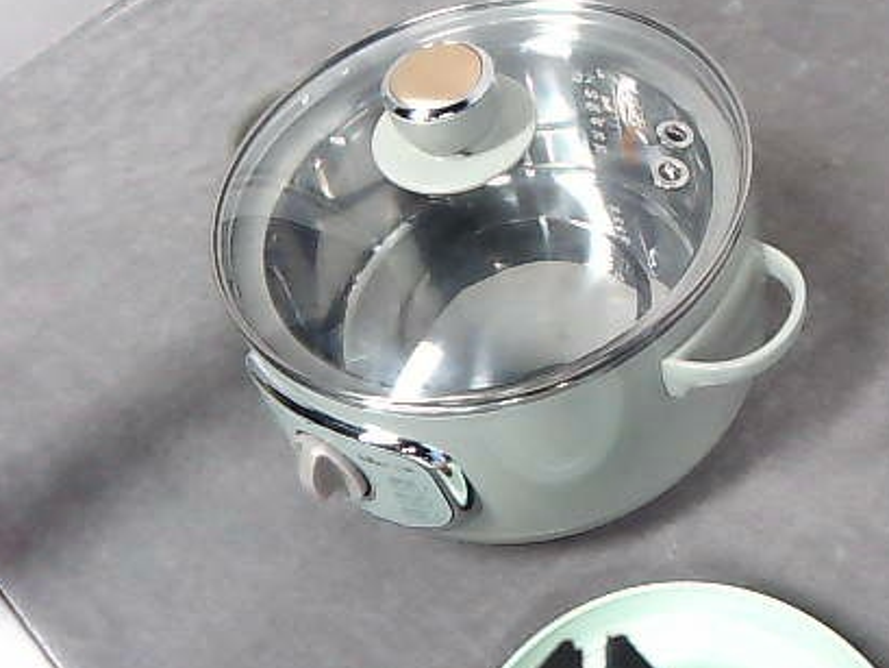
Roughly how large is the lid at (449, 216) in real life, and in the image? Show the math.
Actual size: about 23.8 cm
Opposite edges: (231, 304), (737, 101)
Apparent size = sqrt((737 - 231)^2 + (304 - 101)^2) = 545 px
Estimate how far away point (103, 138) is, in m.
0.718
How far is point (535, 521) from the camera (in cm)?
44.3
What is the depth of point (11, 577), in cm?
53.1
